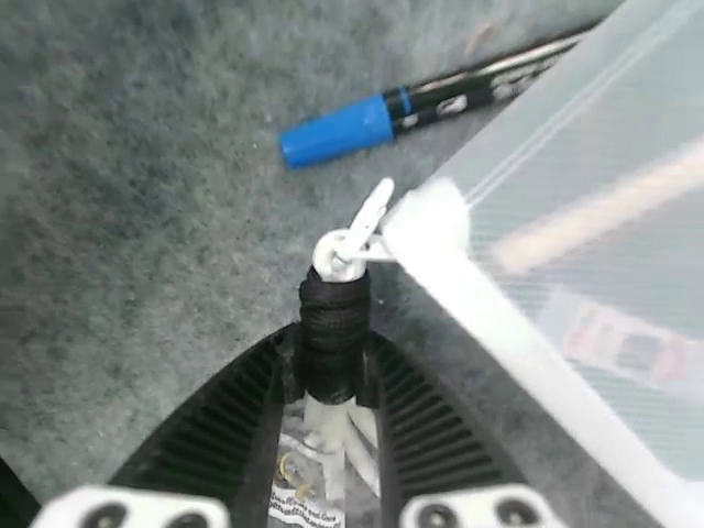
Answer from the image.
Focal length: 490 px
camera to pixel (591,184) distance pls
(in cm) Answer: Estimated at 12.5 centimetres.
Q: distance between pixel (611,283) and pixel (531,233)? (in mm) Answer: 27 millimetres
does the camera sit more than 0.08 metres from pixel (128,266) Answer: yes
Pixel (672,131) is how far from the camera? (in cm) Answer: About 12.2 centimetres from the camera.
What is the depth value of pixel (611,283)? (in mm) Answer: Its depth is about 133 millimetres.
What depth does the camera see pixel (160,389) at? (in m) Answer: I'd estimate 0.144 metres.
